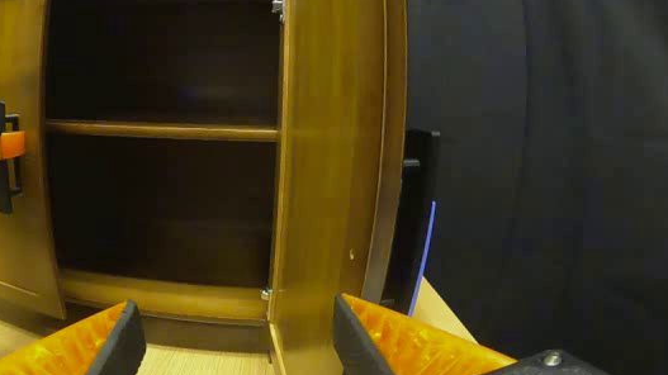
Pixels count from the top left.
[request] What's the range from the camera to point 383,167? In centimeters, please. Just the number.
[reply] 17.2
[request] What's the range from the camera to point 88,271? In centimeters, please. Just the number.
[reply] 55.7
[request] What's the range from the camera to point 511,146? In centimeters, please. Just the number.
[reply] 103.5
[request] What's the range from the camera to point 510,202? In centimeters, please. Just the number.
[reply] 107.5
[request] What's the range from the camera to point 203,227? In centimeters, please. Just the number.
[reply] 83.8
[request] What's the range from the camera to point 0,53? In centimeters, please. Just the number.
[reply] 35.3
[request] From the camera, how far is point 543,36? In centimeters, please. Just the number.
[reply] 94.2
